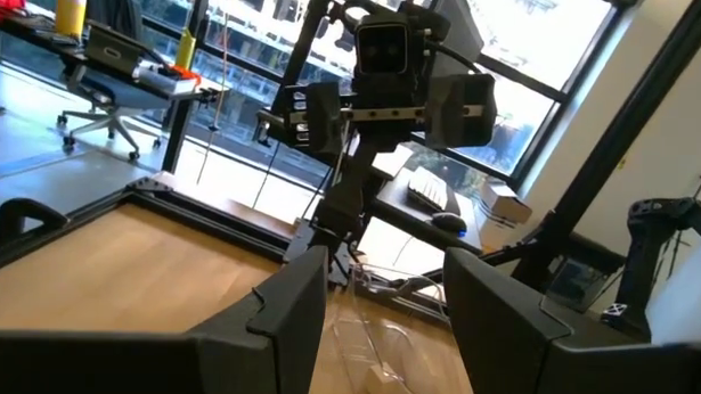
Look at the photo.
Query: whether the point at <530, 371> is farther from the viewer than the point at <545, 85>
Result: nope
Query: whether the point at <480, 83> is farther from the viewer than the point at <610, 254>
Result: nope
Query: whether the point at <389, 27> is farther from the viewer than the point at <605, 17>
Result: nope
